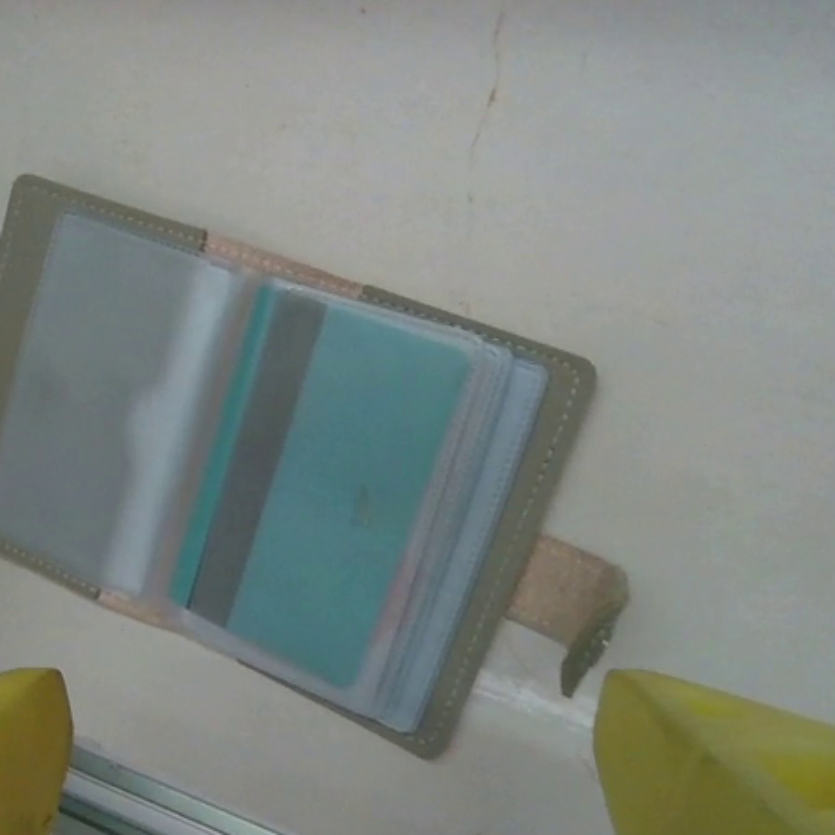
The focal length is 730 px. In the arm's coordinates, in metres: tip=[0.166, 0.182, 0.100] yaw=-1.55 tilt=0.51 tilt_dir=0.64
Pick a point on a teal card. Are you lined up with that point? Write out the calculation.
Teal card: at (356, 503)
Where the gripper would land: (439, 573)
Gap right in the image ≈ -0.019 m
Gap up in the image ≈ 0.015 m
Image right, in the arm's axes = (cos(yaw), sin(yaw)) = (cos(-1.55), sin(-1.55)) = (0.021, -1.000)
Image up, in the arm's axes = (-sin(yaw), cos(yaw)) = (1.000, 0.021)
Move = gap right × image right + gap up × image up = -0.019 × (0.021, -1.000) + 0.015 × (1.000, 0.021) = (0.015, 0.019) m
Target = tip + move = (0.166, 0.182) + (0.015, 0.019) = (0.181, 0.201) m
Distance to move = √(0.015² + 0.019²) = 0.024 m
Lined up (within 0.02 m)? 0.024 ≥ 0.02, so no
